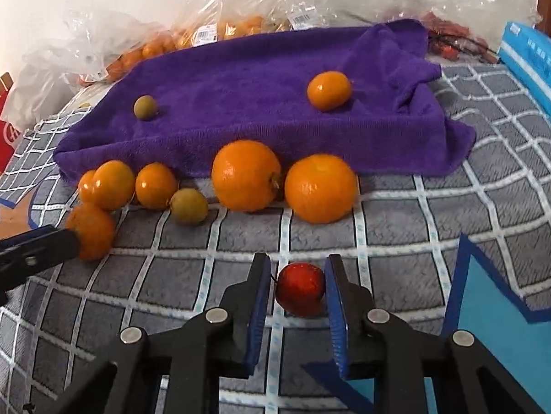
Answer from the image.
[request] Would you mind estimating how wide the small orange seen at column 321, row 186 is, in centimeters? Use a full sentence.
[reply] The width of the small orange seen at column 321, row 186 is 4.0cm.
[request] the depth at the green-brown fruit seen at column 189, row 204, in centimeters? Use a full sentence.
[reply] In camera coordinates, the green-brown fruit seen at column 189, row 204 has a depth of 16.1cm.
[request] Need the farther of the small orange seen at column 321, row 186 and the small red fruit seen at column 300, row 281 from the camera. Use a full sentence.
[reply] For the small orange seen at column 321, row 186 versus the small red fruit seen at column 300, row 281, the deeper object is the small orange.
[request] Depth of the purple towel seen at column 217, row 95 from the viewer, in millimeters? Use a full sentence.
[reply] The purple towel seen at column 217, row 95 sits 276mm from the camera.
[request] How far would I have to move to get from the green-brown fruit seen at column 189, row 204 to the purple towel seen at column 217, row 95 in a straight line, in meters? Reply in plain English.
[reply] Straight-line distance, the green-brown fruit seen at column 189, row 204 to the purple towel seen at column 217, row 95: 0.159m.
